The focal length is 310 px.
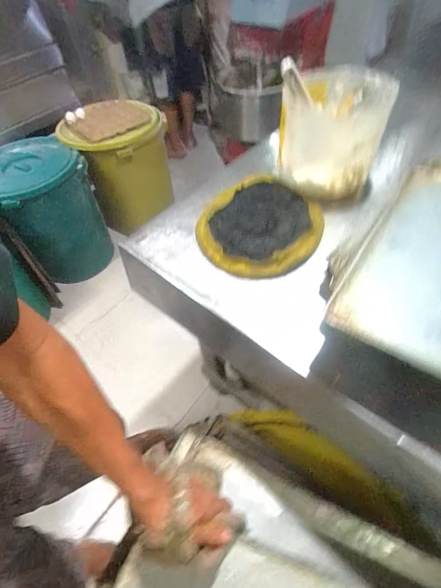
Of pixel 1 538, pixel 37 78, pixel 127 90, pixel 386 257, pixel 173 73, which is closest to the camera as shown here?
pixel 386 257

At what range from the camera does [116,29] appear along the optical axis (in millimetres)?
1369

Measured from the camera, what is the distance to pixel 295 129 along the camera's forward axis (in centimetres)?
48.2

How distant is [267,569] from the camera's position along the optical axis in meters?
0.390

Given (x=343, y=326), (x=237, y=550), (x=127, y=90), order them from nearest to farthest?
1. (x=343, y=326)
2. (x=237, y=550)
3. (x=127, y=90)

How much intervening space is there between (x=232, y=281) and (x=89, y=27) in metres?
1.684

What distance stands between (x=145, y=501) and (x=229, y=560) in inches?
6.03

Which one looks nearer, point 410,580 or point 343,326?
point 343,326

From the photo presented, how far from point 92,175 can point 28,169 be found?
309mm

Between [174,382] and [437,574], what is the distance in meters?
0.938

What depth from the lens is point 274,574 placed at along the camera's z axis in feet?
1.271

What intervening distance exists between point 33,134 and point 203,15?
96.4 cm

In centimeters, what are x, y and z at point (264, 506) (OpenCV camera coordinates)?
(6.5, 31.4, 45.4)

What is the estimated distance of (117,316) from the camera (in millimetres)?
1437

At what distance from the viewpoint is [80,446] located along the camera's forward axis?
0.322 meters

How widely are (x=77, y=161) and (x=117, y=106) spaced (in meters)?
0.332

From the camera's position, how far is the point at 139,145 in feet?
4.018

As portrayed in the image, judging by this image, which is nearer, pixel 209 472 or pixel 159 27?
pixel 209 472

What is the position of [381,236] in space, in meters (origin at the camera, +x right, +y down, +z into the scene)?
(0.194, -0.069, 0.370)

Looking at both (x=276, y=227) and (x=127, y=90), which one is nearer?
(x=276, y=227)

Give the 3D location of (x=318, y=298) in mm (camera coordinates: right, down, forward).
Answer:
(160, 8, 500)

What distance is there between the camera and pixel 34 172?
1.191 metres

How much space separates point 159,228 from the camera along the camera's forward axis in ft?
1.703
